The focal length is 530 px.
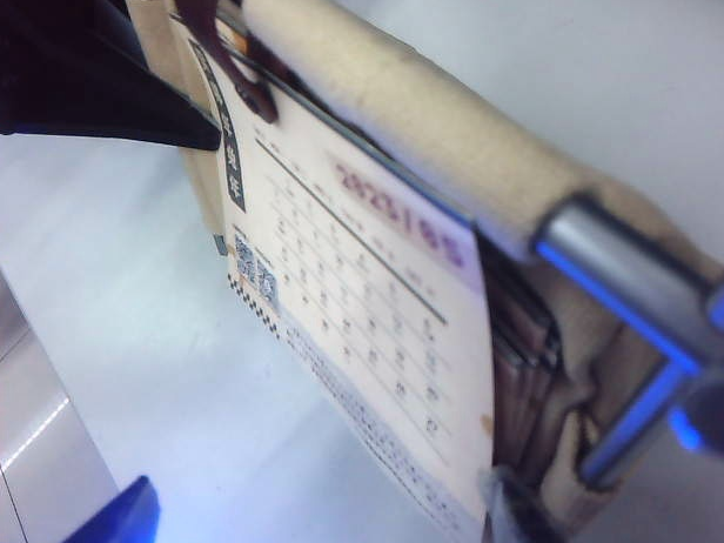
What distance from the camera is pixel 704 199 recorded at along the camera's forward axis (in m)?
0.195

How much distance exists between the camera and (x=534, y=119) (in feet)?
0.771

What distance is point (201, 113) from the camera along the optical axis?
0.189m

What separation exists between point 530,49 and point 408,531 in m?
0.215

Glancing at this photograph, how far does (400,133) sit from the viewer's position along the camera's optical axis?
94 mm

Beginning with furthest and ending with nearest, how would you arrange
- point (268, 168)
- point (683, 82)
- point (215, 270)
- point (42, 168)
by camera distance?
point (42, 168) > point (215, 270) > point (683, 82) > point (268, 168)

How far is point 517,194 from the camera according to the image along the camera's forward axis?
3.24 inches

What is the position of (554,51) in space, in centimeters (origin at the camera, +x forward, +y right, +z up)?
(24.4, 8.8, 10.1)

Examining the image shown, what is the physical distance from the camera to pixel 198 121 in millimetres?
189

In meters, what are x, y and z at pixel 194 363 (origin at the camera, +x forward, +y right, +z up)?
(0.257, -0.080, -0.044)

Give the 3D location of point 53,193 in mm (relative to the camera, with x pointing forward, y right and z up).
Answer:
(351, -199, 51)

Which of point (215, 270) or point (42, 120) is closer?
point (42, 120)

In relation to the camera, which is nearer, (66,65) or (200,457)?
(66,65)

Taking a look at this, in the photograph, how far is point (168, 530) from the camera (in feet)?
0.753

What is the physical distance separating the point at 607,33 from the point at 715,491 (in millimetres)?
189

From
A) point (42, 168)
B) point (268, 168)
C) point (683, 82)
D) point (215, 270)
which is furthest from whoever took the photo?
point (42, 168)

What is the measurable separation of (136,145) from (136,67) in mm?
161

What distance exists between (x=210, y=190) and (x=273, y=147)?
0.076 m

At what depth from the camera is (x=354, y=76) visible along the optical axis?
0.323 ft

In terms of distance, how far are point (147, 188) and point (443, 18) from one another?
193 mm

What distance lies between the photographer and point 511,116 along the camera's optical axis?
0.787 feet

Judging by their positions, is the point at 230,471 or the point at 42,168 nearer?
the point at 230,471
